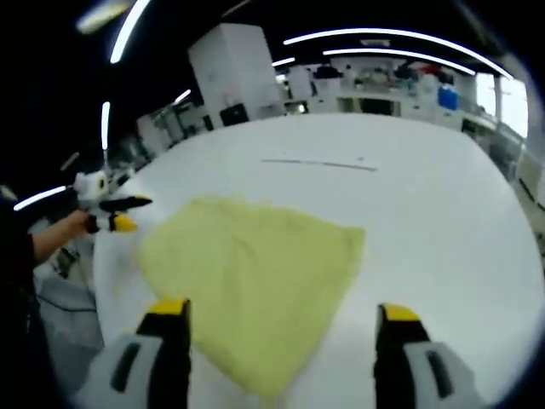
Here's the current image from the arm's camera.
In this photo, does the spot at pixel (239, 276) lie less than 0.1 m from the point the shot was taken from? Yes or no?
No

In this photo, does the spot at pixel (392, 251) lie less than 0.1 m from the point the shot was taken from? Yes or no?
No

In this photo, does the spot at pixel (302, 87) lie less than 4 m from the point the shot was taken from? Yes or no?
Yes

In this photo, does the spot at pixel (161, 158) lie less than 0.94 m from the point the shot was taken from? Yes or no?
No

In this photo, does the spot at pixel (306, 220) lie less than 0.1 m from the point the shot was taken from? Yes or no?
No

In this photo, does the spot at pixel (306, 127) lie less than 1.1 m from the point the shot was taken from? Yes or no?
Yes

